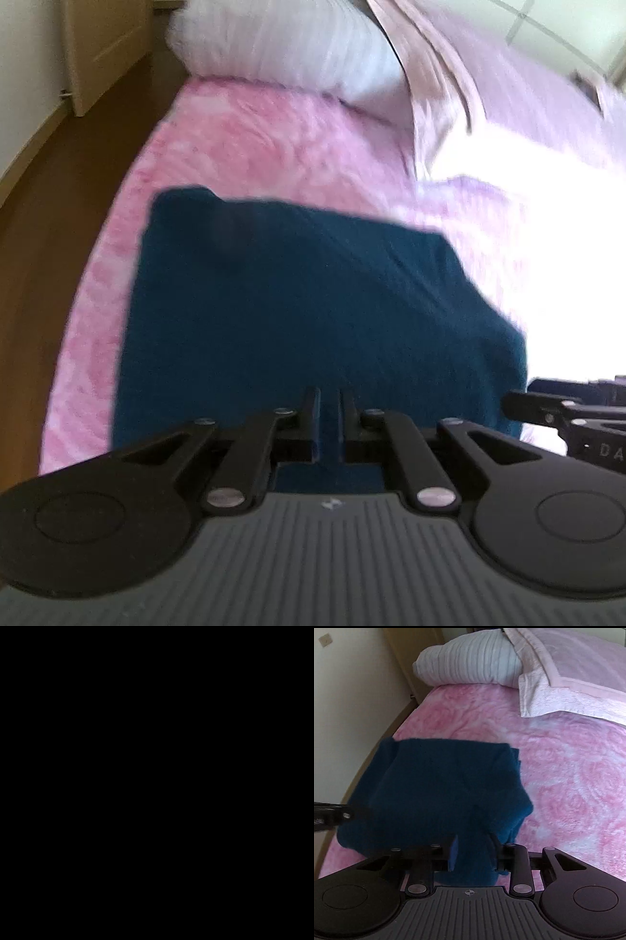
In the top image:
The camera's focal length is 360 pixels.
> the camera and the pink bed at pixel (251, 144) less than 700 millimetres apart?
Yes.
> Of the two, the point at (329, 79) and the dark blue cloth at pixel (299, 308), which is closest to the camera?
dark blue cloth at pixel (299, 308)
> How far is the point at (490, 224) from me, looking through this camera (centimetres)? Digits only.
44.3
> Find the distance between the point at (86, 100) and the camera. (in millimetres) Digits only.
1096
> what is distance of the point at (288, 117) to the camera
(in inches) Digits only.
17.0
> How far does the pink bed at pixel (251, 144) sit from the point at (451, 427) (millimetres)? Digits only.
385
